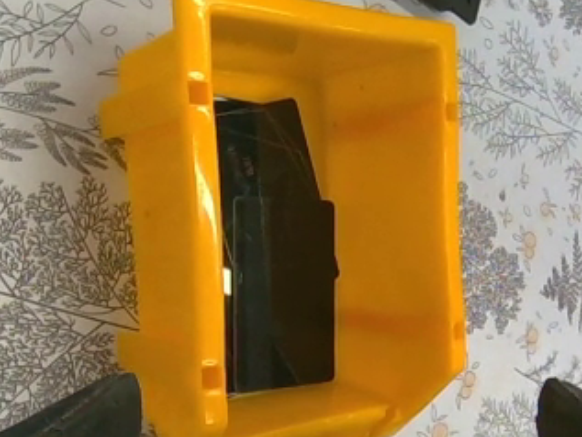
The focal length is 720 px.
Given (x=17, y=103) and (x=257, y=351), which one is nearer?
(x=17, y=103)

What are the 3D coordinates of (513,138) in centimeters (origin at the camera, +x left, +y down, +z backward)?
(-13.3, -4.7, -42.8)

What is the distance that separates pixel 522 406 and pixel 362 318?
16.7 centimetres

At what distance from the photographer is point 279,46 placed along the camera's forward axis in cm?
27.9

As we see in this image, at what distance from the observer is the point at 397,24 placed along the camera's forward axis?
27.4 centimetres

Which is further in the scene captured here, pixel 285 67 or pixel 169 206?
pixel 285 67

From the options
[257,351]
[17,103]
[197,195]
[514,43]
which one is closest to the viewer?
[197,195]

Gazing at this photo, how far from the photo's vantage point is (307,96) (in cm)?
34.1

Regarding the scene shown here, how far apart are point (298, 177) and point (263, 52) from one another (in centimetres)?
6.4

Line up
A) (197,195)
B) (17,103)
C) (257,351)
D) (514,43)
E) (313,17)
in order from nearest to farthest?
1. (197,195)
2. (313,17)
3. (17,103)
4. (257,351)
5. (514,43)

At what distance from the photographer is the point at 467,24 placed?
408mm

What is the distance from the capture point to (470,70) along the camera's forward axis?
0.409m

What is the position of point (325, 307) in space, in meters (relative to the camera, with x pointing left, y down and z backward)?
(-0.017, 0.042, -0.337)

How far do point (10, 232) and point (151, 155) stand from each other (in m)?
0.063

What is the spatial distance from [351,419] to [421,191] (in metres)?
0.100

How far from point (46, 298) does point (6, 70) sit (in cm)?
8.3

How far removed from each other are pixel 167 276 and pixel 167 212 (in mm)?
22

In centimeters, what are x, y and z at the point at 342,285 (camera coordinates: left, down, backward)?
(-2.5, 3.2, -34.1)

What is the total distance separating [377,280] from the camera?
0.320 m

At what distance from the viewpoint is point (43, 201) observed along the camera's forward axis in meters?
0.278

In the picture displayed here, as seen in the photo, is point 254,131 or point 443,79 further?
point 254,131

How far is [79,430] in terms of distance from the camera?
114 mm

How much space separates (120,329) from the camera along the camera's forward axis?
29.2cm
